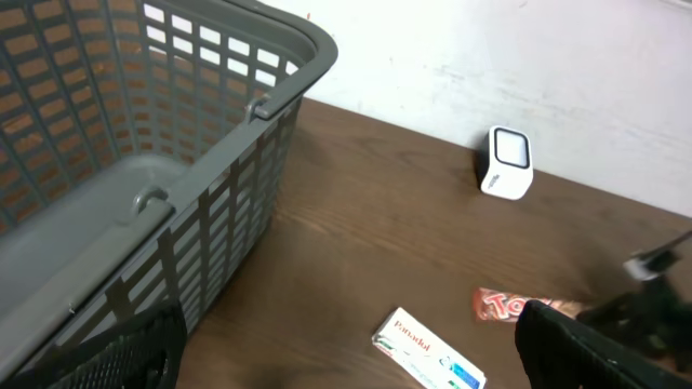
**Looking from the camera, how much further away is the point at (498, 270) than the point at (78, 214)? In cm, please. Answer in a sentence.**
The extra depth of the point at (498, 270) over the point at (78, 214) is 12.0 centimetres.

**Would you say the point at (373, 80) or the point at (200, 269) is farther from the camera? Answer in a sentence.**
Of the point at (373, 80) and the point at (200, 269), the camera is farther from the point at (373, 80).

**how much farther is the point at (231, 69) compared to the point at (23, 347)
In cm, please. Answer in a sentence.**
Taking the point at (23, 347) as the reference, the point at (231, 69) is farther away by 28.6 centimetres.

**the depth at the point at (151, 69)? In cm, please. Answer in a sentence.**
The camera's distance to the point at (151, 69) comes out to 41.8 centimetres.

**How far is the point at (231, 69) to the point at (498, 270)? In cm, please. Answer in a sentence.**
Between the point at (231, 69) and the point at (498, 270), the distance is 47.1 centimetres.

